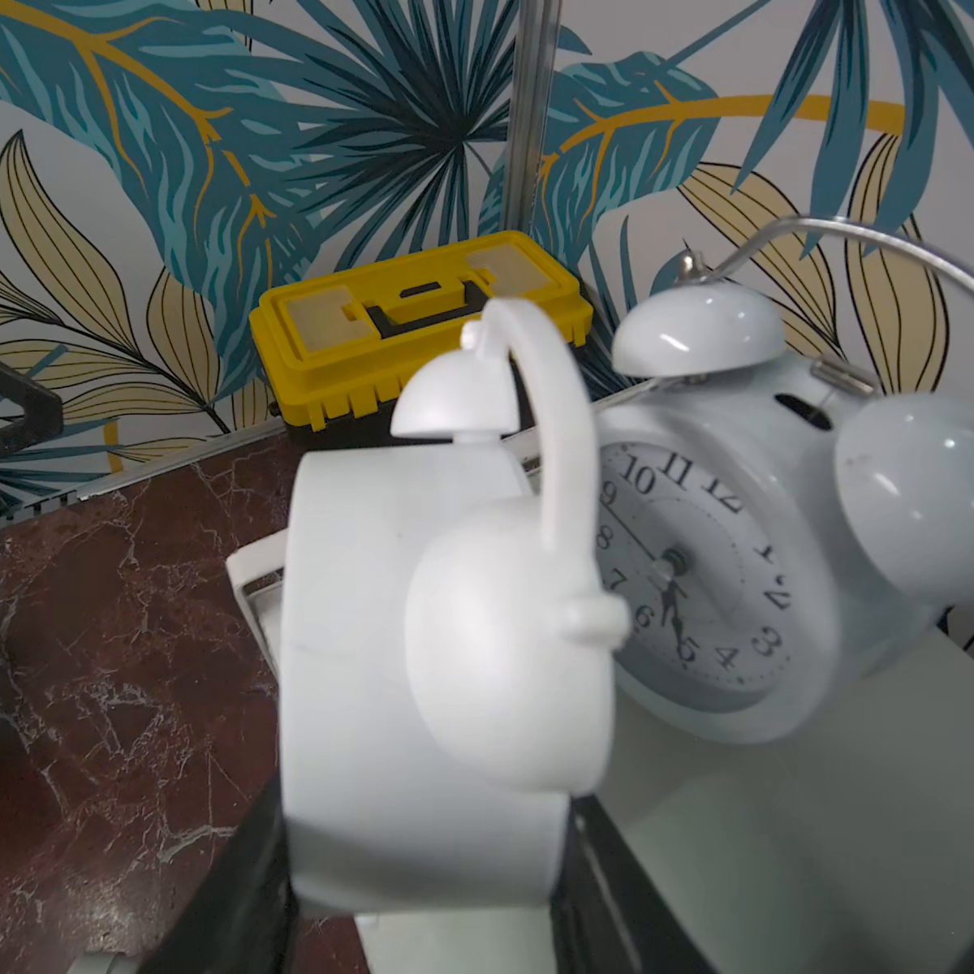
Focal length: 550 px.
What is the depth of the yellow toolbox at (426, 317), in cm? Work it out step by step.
Physical size ≈ 34.4 cm
Edges: (266, 369), (568, 272)
Size in the image = √((568 - 266)² + (369 - 272)²) = 317 px
Depth = focal length · physical size / size in the image = 550 · 34.4 / 317 = 59.7 cm
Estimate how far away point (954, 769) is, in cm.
15.2
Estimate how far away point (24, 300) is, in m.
0.558
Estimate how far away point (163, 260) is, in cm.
59.2
